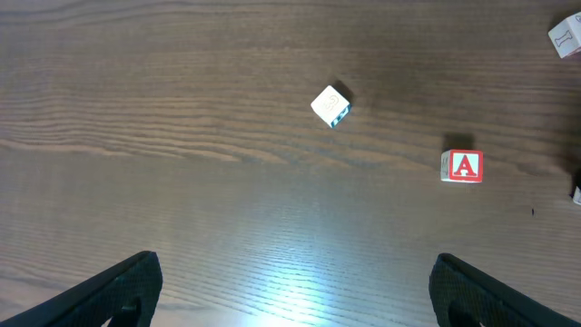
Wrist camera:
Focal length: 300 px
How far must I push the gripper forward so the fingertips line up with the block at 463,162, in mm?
Looks like 183 millimetres.

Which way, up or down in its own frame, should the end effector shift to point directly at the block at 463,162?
It's down.

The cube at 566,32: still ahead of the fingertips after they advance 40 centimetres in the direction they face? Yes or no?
no

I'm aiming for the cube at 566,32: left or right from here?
I'm going with right.

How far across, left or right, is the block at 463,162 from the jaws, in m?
0.164 metres to the right.

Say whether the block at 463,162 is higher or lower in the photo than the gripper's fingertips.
In the photo, the block at 463,162 appears higher than the gripper's fingertips.

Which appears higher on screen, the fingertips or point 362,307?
The fingertips are higher in the image.

